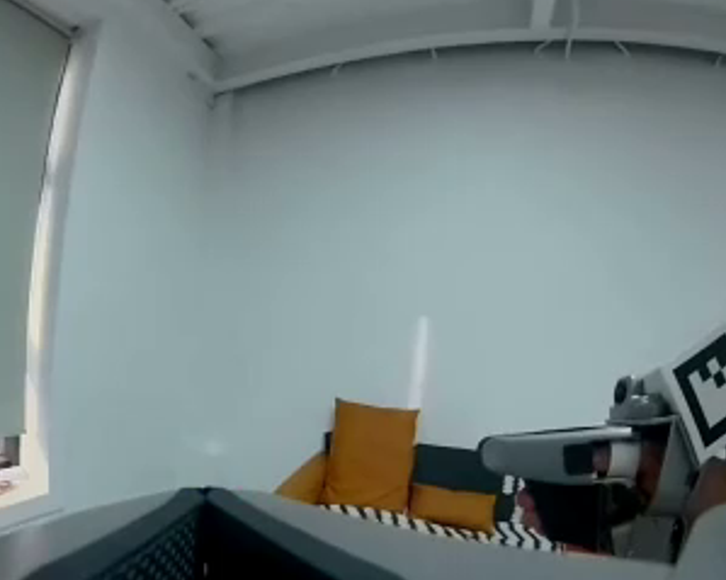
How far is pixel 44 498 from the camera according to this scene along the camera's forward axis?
3.061 ft

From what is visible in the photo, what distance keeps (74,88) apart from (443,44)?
1949 mm

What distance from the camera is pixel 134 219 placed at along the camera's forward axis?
1504 mm

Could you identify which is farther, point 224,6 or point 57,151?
point 224,6

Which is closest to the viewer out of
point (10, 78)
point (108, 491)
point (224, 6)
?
point (10, 78)

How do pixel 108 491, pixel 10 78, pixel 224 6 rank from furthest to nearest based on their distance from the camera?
pixel 224 6
pixel 108 491
pixel 10 78

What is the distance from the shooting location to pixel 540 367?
1.830m

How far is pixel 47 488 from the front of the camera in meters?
0.958

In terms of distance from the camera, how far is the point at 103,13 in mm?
1240

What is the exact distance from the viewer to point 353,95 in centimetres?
215.5

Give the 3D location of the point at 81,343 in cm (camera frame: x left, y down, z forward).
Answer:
(111.8, 22.0, 117.1)

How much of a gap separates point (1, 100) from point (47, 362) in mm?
1148

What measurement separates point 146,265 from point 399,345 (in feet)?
4.418

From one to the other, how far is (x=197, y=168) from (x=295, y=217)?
2.283ft

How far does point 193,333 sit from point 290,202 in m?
0.977

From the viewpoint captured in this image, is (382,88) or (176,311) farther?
(382,88)

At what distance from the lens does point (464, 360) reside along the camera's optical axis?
1.884 metres

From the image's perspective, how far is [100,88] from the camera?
126.2cm

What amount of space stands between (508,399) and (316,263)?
1186mm

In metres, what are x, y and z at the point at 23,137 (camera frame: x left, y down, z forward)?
(1.330, -0.699, 1.015)

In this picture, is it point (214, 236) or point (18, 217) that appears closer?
point (18, 217)

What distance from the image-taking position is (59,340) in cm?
106.4

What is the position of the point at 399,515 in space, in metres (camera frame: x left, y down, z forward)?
(-0.214, 0.945, 1.492)
